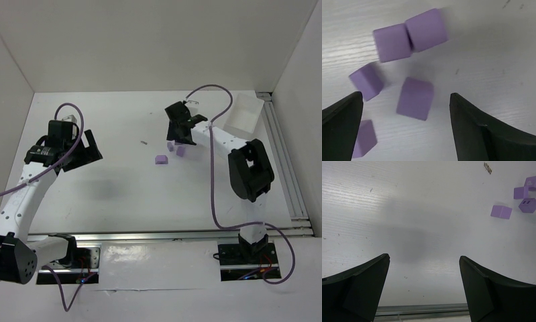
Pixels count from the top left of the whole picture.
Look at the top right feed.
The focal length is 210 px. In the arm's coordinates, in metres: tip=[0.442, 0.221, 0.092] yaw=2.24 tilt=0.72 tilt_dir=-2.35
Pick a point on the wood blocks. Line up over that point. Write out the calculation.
Wood blocks: pixel (392, 43)
Where the gripper would land: (413, 81)
Gap right in the picture ~ -0.016 m
Gap up in the picture ~ 0.037 m
Picture right, in the arm's axes = (cos(yaw), sin(yaw)) = (cos(2.24), sin(2.24)) = (-0.620, 0.784)
Picture up, in the arm's axes = (-sin(yaw), cos(yaw)) = (-0.784, -0.620)
Move = gap right * picture right + gap up * picture up = -0.016 * (-0.620, 0.784) + 0.037 * (-0.784, -0.620) = (-0.019, -0.035) m
New position = tip + move = (0.442, 0.221) + (-0.019, -0.035) = (0.423, 0.186) m
Length of the move = sqrt((-0.019)**2 + (-0.035)**2) = 0.040 m
Lined up before moving (within 0.02 m)? 0.040 >= 0.02, so no
